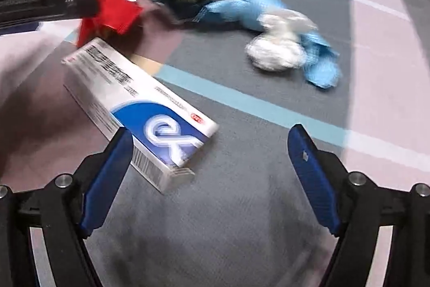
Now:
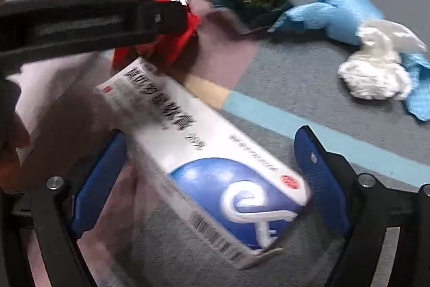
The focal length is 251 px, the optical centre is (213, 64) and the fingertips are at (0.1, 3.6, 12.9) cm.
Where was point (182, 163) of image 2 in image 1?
[119, 104]
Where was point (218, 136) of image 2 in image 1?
[147, 87]
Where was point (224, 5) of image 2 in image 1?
[160, 1]
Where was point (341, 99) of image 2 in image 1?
[248, 70]
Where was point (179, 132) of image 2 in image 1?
[119, 85]
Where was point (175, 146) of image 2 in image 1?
[115, 94]
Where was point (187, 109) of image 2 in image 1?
[127, 71]
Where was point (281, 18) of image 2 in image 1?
[203, 11]
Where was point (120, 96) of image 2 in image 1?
[80, 63]
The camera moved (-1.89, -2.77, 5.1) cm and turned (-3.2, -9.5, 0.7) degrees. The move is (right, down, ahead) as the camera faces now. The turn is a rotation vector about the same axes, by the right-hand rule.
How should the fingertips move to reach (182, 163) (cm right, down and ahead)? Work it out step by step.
In image 1: (119, 104)
Lens distortion: small
With the camera's turn undone = (119, 104) rotated by (3.2, 9.5, -0.7) degrees = (165, 89)
Parallax in y = 89 - 163 = -74 px
Pixels from centre = 89 - 64 = 25 px
Depth = (focal length * move down - pixels from centre * move ahead) / parallax = (251 * (-2.77) - 25 * 5.1) / (-74) = (-695.27 - 127.5) / (-74) = -822.77 / (-74) = 11.1 cm
Right of the camera ≈ -1.5 cm
Down from the camera ≈ 4.7 cm
From the fingertips = (right, down, depth) - fingertips = (-1.5, 4.7, 11.1) - (0.1, 3.6, 12.9) = (-1.6, 1.1, -1.8) cm
Is that point where the fingertips would close? yes
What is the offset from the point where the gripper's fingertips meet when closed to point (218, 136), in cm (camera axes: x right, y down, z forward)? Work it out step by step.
In image 1: (147, 87)
Lens distortion: small
With the camera's turn undone = (147, 87) rotated by (3.2, 9.5, -0.7) degrees = (190, 73)
Parallax in y = 73 - 136 = -63 px
Pixels from centre = 73 - 64 = 9 px
Depth = (focal length * move down - pixels from centre * move ahead) / parallax = (251 * (-2.77) - 9 * 5.1) / (-63) = (-695.27 - 45.9) / (-63) = -741.17 / (-63) = 11.8 cm
Right of the camera = (x - centre x) * depth / focal length = (218 - 213) * 11.8 / 251 = 0.2 cm
Down from the camera = (y - centre y) * depth / focal length = (136 - 64) * 11.8 / 251 = 3.4 cm
From the fingertips = (right, down, depth) - fingertips = (0.2, 3.4, 11.8) - (0.1, 3.6, 12.9) = (0.1, -0.2, -1.1) cm
Is that point where the fingertips would close? yes
